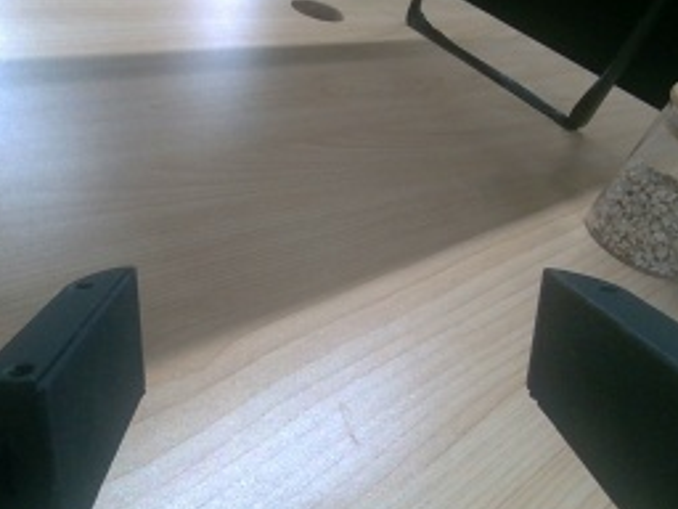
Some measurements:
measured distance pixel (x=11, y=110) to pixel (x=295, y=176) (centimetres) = 14.9
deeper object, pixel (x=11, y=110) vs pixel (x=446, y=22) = pixel (x=446, y=22)
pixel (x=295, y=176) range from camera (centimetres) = 30.6
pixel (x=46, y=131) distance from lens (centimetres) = 27.4
